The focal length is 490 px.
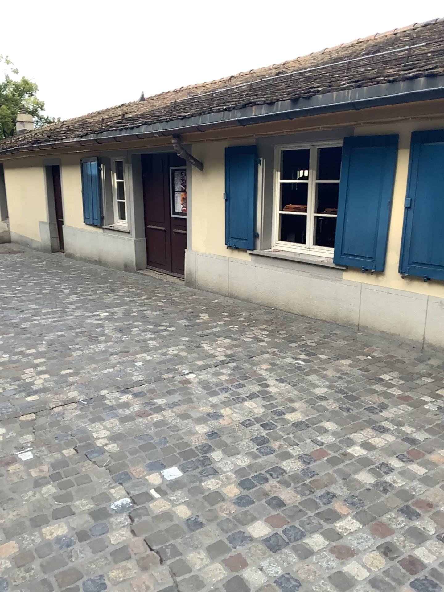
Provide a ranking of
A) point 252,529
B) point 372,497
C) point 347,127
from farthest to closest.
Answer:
point 347,127
point 372,497
point 252,529

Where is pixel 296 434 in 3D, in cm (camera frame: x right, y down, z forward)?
(47, 91, 306)

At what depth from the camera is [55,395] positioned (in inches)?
142

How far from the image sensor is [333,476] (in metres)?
2.64

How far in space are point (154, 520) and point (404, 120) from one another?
3.55m

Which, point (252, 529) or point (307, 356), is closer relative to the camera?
point (252, 529)

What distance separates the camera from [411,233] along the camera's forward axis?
14.3 ft

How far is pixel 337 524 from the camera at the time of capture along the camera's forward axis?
89.5 inches

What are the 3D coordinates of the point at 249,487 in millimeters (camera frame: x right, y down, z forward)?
(149, 1028, 2543)

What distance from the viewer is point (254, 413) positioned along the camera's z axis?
10.9ft

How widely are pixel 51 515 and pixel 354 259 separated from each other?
358cm

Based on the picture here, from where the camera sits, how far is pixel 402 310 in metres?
4.53

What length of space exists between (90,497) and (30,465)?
19.3 inches

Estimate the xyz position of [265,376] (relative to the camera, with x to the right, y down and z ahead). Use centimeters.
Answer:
(36, 70, 396)

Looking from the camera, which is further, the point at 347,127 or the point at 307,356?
the point at 347,127

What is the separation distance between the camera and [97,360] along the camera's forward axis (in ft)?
14.2

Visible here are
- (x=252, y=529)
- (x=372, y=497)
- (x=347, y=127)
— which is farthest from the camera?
(x=347, y=127)

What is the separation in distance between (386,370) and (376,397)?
571mm

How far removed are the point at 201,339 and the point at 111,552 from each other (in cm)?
295

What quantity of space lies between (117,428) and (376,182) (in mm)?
3164

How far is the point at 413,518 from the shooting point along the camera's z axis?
233 cm

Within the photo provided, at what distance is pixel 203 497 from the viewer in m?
2.47

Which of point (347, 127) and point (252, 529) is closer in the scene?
point (252, 529)
